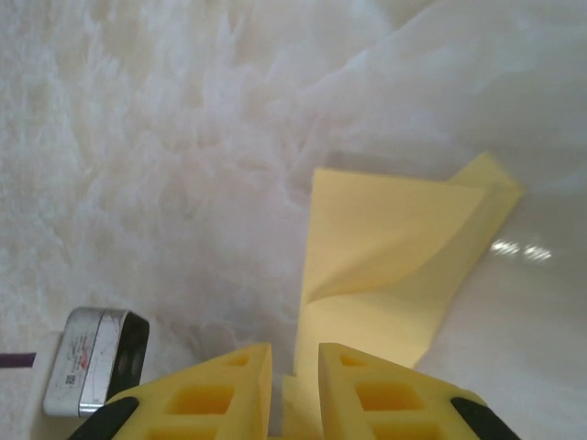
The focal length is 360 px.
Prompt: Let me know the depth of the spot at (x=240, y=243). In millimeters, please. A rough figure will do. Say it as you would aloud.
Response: one hundred ninety-one millimetres

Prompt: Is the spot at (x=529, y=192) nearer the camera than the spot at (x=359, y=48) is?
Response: yes

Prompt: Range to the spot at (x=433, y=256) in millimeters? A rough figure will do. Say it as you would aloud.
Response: one hundred thirty-one millimetres

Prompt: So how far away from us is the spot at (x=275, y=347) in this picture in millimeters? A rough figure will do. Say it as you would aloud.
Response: one hundred seventy-nine millimetres

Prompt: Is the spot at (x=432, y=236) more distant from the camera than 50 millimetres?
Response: yes

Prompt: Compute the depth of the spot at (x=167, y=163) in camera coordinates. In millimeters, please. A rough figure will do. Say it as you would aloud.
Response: two hundred twenty-eight millimetres

